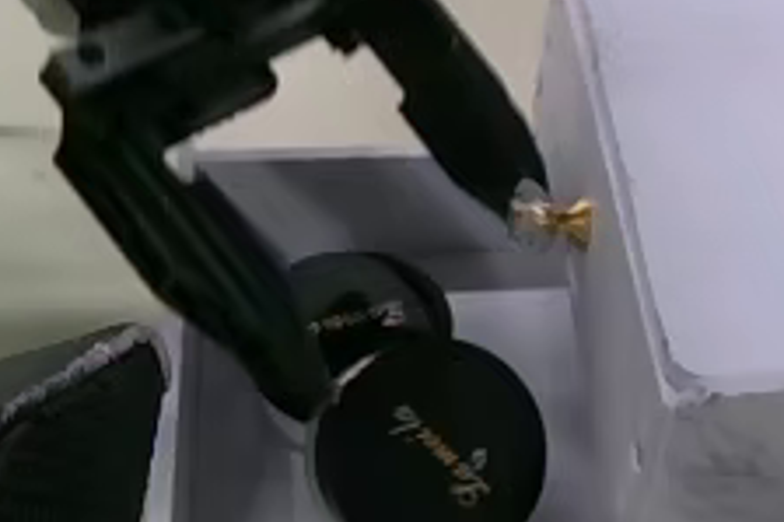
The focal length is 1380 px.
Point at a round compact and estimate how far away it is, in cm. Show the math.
Location: (432, 436)
Opposite edges: (313, 446), (544, 446)
Size in the image = 544 - 313 = 231 px
Real size ≈ 5.2 cm
Depth = focal length · real size / size in the image = 1380 · 5.2 / 231 = 31.1 cm
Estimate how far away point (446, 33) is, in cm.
31.8
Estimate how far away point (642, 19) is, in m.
0.314
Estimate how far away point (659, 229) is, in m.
0.264
